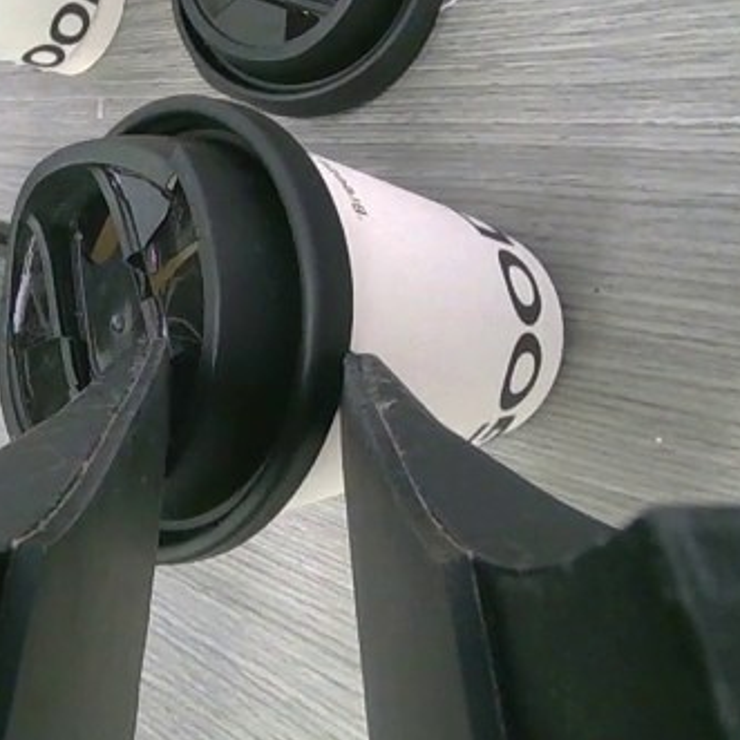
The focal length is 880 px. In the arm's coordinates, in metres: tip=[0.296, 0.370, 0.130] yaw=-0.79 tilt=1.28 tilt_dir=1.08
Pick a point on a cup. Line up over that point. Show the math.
Cup: at (193, 226)
Spot straight below the gripper: (252, 381)
Gap right in the image ≈ 0.001 m
Gap up in the image ≈ 0.023 m
Image right, in the arm's axes = (cos(yaw), sin(yaw)) = (cos(-0.79), sin(-0.79)) = (0.704, -0.710)
Image up, in the arm's axes = (-sin(yaw), cos(yaw)) = (0.710, 0.704)
Move = gap right * image right + gap up * image up = 0.001 * (0.704, -0.710) + 0.023 * (0.710, 0.704) = (0.017, 0.015) m
Target = tip + move = (0.296, 0.370) + (0.017, 0.015) = (0.313, 0.385) m
Length of the move = sqrt(0.017^2 + 0.015^2) = 0.023 m
Lined up already (within 0.02 m)? 0.023 >= 0.02, so no
